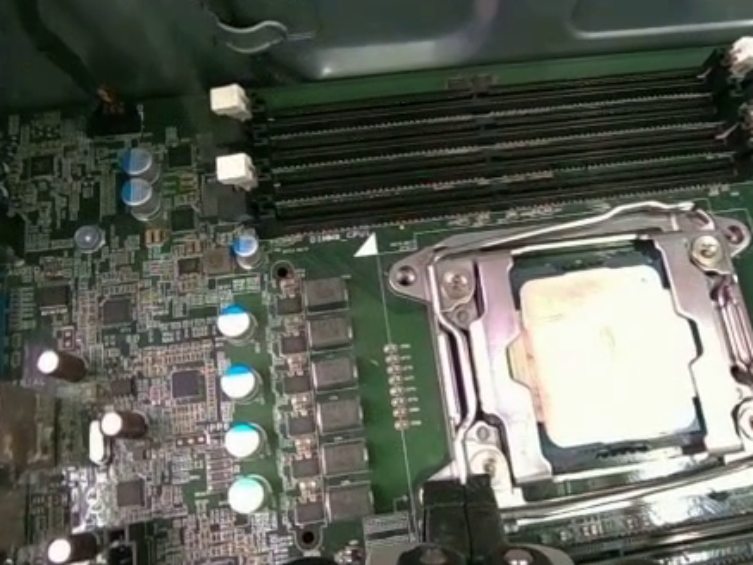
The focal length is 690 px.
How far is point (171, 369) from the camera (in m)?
0.172
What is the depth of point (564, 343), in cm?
17.3
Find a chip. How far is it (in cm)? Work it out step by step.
Position in the image: (329, 333)
Endpoints: (309, 335), (350, 329)
Span in the image = √((350 - 309)² + (335 - 329)²) = 41 px
Physical span ≈ 1.0 cm
Distance = focal length × physical span / span in the image = 690 × 1.0 / 41 = 16.8 cm
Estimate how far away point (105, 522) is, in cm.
16.0
